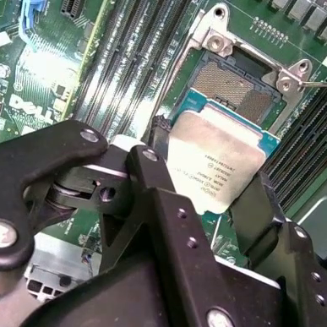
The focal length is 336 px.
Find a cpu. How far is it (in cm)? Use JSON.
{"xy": [217, 165], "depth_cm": 14.5}
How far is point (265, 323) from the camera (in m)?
0.079
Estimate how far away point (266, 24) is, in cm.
17.4
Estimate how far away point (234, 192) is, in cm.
15.2
